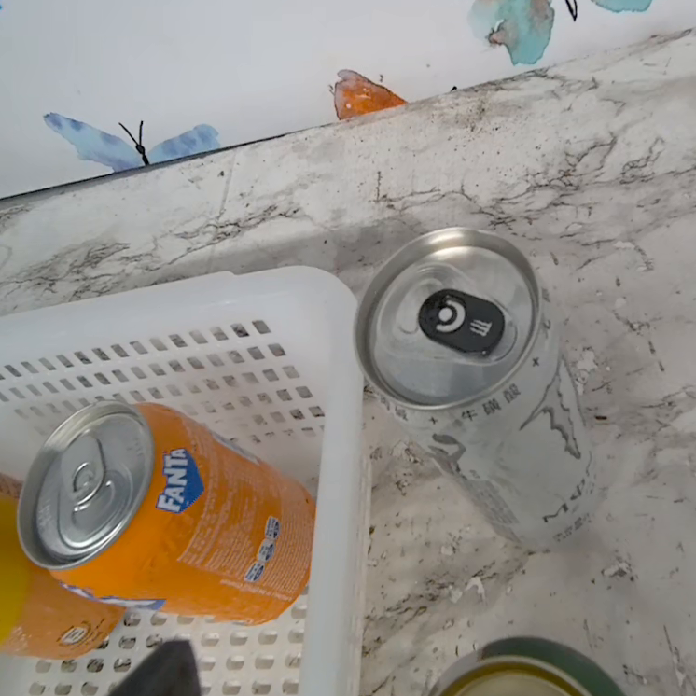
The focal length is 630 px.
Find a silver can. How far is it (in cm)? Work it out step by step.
Position in the image: (459, 341)
Edges: (408, 432), (560, 352)
Size in the image = sqrt((560 - 408)**2 + (432 - 352)**2) = 172 px
True size ~ 4.6 cm
Distance = focal length * true size / size in the image = 630 * 4.6 / 172 = 16.8 cm
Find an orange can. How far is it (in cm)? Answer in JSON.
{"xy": [166, 520], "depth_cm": 20.9}
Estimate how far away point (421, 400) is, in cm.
16.6
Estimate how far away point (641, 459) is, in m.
0.281
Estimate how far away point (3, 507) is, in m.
0.252
